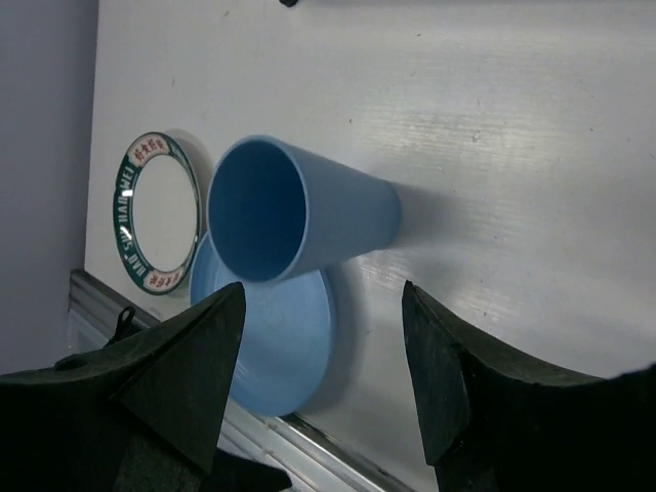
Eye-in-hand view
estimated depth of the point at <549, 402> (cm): 4.6
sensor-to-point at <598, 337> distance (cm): 24.4
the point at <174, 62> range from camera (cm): 49.9
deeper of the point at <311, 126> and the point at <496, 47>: point at <311, 126>
